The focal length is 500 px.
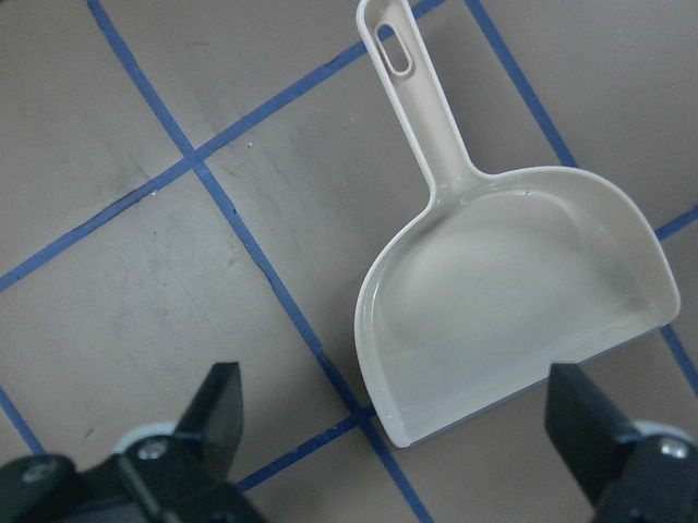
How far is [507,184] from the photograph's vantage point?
368 millimetres

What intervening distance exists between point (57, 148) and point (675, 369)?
51.2cm

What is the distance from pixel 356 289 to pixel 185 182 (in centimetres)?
15.7

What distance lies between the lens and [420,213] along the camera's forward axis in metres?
0.39

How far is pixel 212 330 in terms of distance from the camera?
0.40m

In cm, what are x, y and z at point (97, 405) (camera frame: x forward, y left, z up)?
(40.0, 20.3, -11.6)

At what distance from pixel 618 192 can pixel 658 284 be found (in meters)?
0.08

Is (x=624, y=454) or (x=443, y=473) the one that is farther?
(x=443, y=473)

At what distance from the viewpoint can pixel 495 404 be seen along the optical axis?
0.39m

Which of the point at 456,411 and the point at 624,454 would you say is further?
the point at 456,411

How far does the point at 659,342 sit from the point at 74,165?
1.566ft

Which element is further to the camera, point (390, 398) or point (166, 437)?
point (390, 398)

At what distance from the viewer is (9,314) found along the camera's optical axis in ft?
1.31

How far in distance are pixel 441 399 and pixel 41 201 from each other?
0.35m

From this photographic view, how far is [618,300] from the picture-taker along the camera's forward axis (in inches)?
15.02

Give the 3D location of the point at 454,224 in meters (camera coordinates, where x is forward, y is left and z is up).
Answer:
(0.380, -0.076, 0.026)

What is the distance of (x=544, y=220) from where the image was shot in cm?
37.8

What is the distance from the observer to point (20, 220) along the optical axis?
397 millimetres

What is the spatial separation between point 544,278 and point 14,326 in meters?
0.42

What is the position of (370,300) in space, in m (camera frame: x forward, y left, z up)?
(0.386, -0.013, -0.031)

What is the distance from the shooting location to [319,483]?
39.9 centimetres
